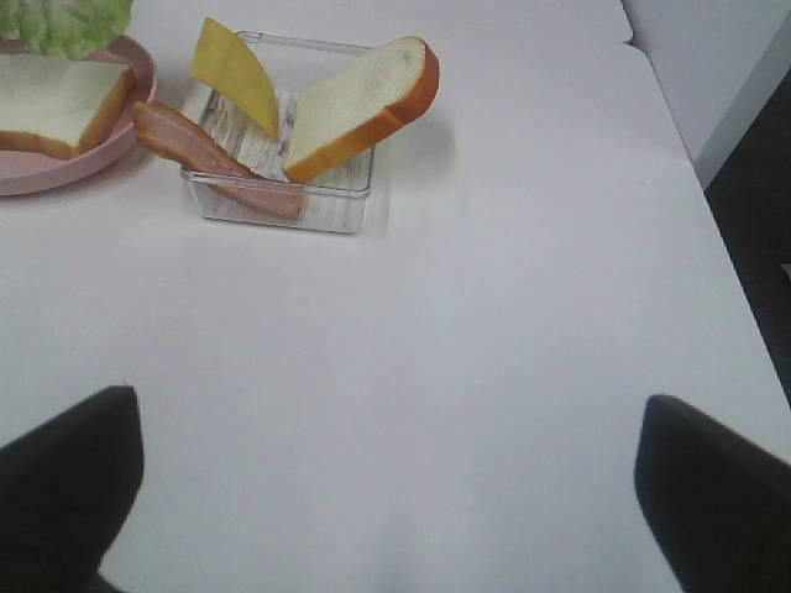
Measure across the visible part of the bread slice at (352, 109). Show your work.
Actual span ≈ 13.0 cm
Edge pixels: (288, 149), (435, 58)
Apparent span = √((435 - 288)² + (149 - 58)²) = 173 px
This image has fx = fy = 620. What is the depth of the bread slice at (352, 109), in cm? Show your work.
Depth = focal length × actual span / apparent span = 620 × 13.0 / 173 = 46.6 cm
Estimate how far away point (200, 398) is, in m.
0.37
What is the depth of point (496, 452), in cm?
36.1
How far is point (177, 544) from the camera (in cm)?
31.7
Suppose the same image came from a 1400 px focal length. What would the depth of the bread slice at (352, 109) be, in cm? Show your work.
Depth = focal length × actual span / apparent span = 1400 × 13.0 / 173 = 105.2 cm
